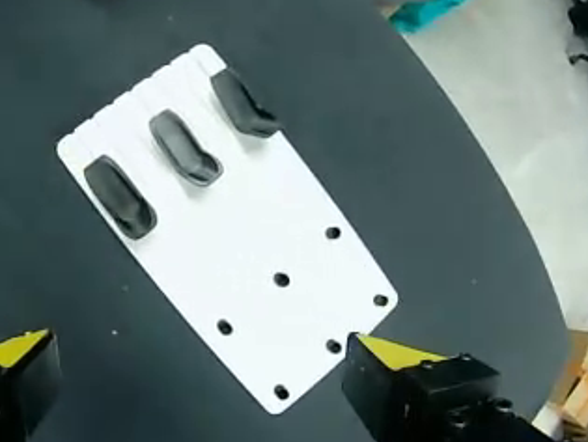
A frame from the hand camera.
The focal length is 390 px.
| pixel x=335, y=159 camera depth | 36 cm |
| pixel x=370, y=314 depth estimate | 36 cm |
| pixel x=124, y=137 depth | 29 cm |
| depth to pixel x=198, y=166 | 28 cm |
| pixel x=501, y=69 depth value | 158 cm |
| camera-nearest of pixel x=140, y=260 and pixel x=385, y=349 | Pixel x=385, y=349 |
